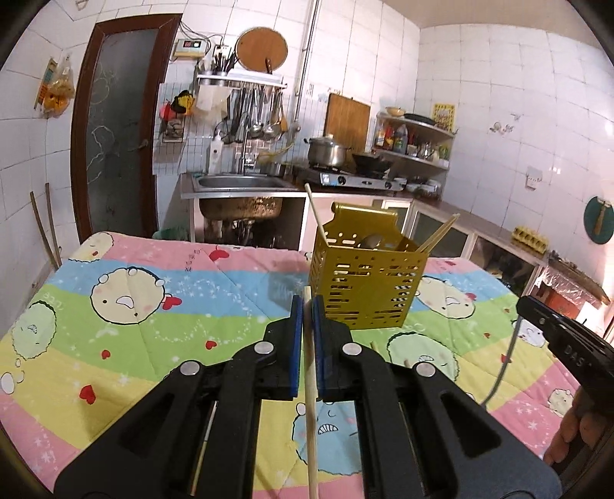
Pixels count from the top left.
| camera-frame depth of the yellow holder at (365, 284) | 300 millimetres |
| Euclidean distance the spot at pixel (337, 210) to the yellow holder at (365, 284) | 111 millimetres |
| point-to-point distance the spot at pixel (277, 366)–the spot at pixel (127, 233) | 1718 millimetres |
